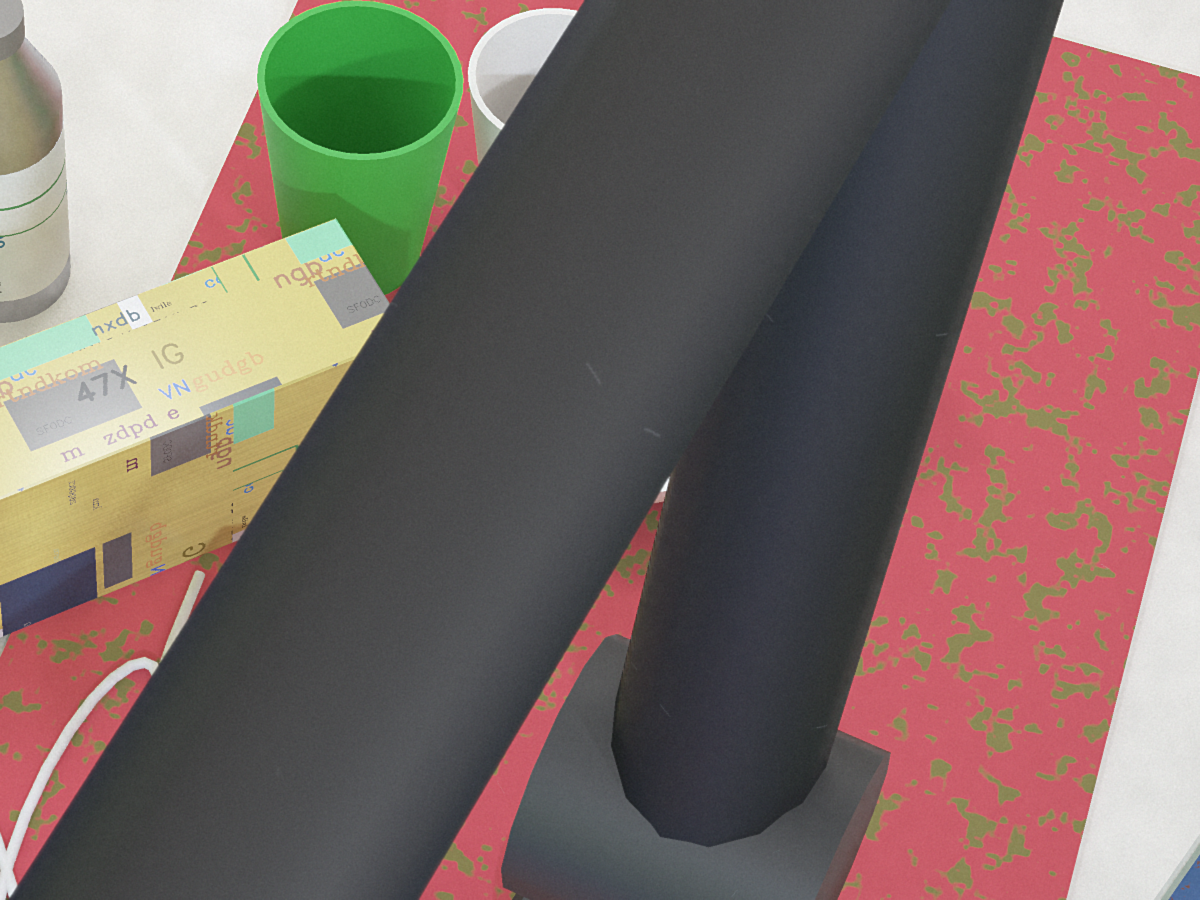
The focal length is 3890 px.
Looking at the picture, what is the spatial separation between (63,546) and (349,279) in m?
0.150

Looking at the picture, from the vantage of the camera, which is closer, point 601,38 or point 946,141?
point 601,38

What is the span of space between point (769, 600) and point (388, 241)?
1.425 ft

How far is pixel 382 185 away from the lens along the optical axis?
153.3cm

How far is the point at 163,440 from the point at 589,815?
26.7 centimetres

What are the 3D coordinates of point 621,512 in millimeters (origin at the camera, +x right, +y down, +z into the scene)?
(5, 13, 826)

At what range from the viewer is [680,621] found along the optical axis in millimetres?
1209

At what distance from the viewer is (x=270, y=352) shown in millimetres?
1476

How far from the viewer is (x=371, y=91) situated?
1.593 m

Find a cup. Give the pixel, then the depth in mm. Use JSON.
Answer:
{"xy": [360, 107], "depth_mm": 1600}

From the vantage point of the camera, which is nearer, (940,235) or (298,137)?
(940,235)

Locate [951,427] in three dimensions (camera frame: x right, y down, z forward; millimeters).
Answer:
(145, -9, 1599)

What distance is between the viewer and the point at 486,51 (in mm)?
1587

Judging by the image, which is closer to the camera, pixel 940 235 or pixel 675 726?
pixel 940 235

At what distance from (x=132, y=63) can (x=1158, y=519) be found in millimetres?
480

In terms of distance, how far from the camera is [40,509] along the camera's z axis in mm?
1448

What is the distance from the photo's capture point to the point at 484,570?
2.625 feet

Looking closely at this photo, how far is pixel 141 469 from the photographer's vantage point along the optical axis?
4.798 ft
